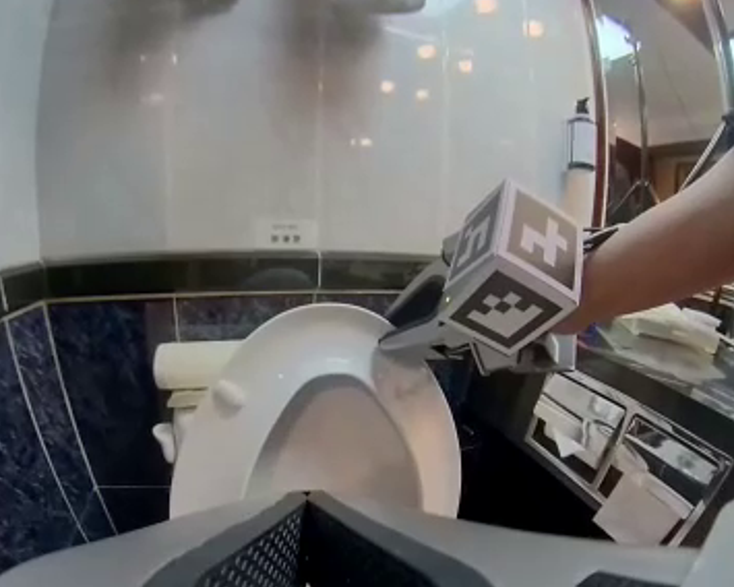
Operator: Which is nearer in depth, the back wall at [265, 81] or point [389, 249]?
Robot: The back wall at [265, 81] is in front.
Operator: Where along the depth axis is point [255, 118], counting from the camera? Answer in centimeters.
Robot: I'd say 43.1 cm.
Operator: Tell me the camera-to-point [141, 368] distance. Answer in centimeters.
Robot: It's about 42.8 cm away.
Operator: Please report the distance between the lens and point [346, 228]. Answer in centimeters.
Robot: It's 52.0 cm away.
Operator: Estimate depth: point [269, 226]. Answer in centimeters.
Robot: I'd say 47.2 cm.
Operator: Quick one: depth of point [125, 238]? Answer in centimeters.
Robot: Estimated at 38.8 cm.
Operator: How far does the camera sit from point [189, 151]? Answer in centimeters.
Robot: That's 40.4 cm.
